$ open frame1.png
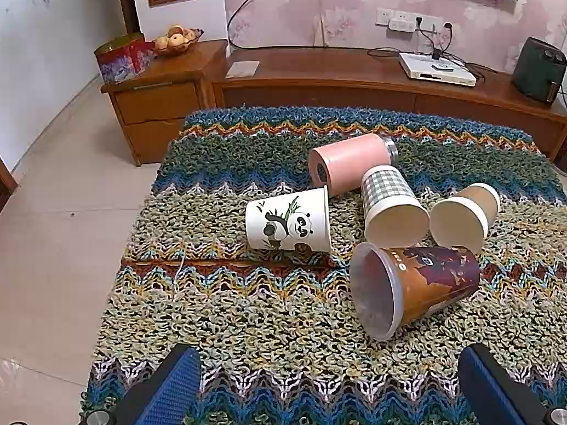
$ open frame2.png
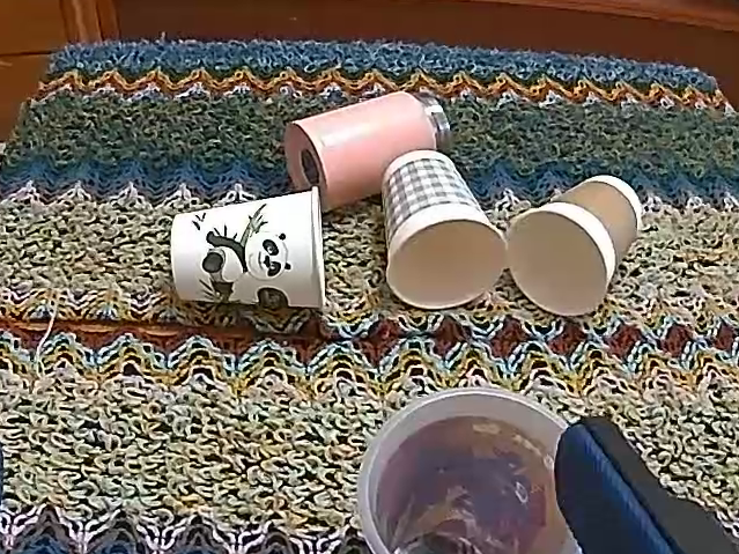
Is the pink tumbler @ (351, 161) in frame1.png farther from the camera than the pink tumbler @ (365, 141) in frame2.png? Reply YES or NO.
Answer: NO
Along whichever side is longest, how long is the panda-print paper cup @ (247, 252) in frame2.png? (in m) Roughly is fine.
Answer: 0.09
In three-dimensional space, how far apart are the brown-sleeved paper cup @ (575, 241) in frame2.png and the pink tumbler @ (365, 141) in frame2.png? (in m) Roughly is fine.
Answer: 0.15
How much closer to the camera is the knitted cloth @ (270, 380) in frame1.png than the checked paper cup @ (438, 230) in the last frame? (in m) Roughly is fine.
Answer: 0.10
